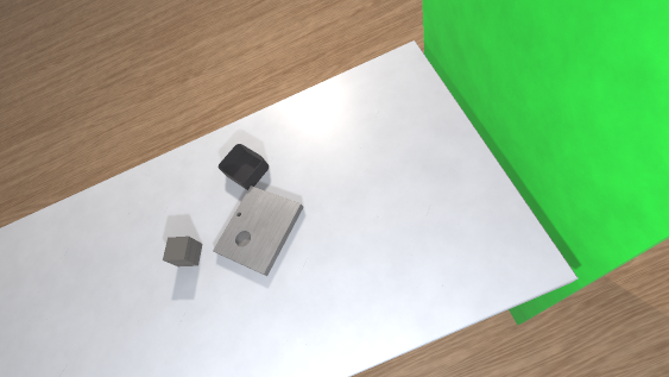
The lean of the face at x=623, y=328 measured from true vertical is 90°.
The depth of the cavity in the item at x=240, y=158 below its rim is 0.031 m.
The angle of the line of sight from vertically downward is 31°.
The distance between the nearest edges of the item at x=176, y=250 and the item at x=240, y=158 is 0.144 m.
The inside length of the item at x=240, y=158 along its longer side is 0.082 m.
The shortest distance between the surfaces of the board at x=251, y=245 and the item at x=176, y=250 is 0.037 m.
